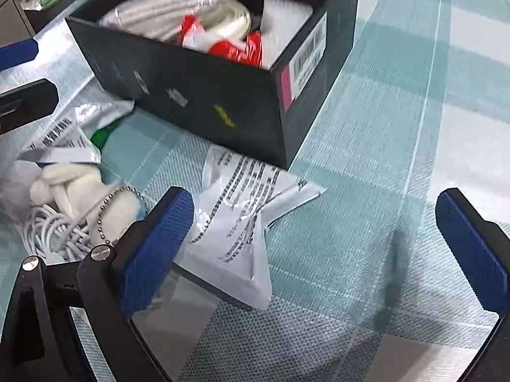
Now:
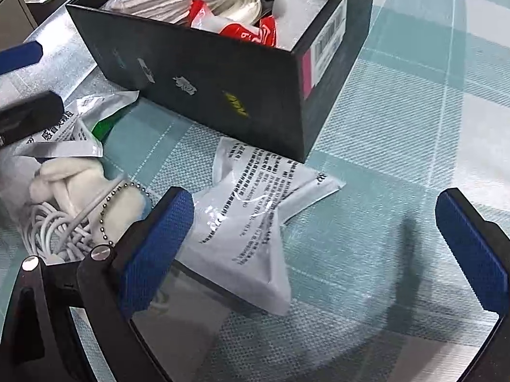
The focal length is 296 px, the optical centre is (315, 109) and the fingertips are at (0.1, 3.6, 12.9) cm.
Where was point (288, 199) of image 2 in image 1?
[271, 204]
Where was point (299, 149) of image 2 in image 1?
[282, 158]
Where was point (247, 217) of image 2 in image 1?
[234, 220]
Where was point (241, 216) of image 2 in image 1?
[228, 219]
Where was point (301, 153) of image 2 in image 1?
[283, 161]
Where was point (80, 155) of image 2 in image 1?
[79, 161]
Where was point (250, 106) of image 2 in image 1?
[236, 118]
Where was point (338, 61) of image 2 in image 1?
[319, 74]
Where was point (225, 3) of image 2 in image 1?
[216, 18]
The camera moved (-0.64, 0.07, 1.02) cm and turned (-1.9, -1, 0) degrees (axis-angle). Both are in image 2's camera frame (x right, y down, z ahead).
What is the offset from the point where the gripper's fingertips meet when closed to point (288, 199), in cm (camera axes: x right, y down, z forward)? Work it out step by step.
Match in image 1: (271, 204)
Lens distortion: too large to triangulate
Estimated depth ≈ 12.3 cm
Right of the camera ≈ -1.2 cm
Down from the camera ≈ 3.9 cm
From the fingertips = (right, down, depth) − fingertips = (-1.2, 3.9, 12.3) − (0.1, 3.6, 12.9) = (-1.3, 0.3, -0.6) cm
Between the fingers? yes
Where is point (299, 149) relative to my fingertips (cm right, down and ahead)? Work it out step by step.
Match in image 1: (282, 158)
Lens distortion: small
With the camera's turn undone = (282, 158) rotated by (1.9, 1, 0) degrees = (287, 148)
Parallax in x = 287 − 299 = -12 px
Pixels from centre = 287 − 315 = -28 px
Depth = (focal length × move right − pixels from centre × move ahead) / parallax = (296 × (-0.64) − (-28) × 1.02) / (-12) = (-189.44 − (-28.56)) / (-12) = -160.88 / (-12) = 13.4 cm
Right of the camera = (x − centre x) × depth / focal length = (299 − 315) × 13.4 / 296 = -0.7 cm
Down from the camera = (y − centre y) × depth / focal length = (149 − 109) × 13.4 / 296 = 1.8 cm
From the fingertips = (right, down, depth) − fingertips = (-0.7, 1.8, 13.4) − (0.1, 3.6, 12.9) = (-0.8, -1.8, 0.5) cm
Between the fingers? maybe
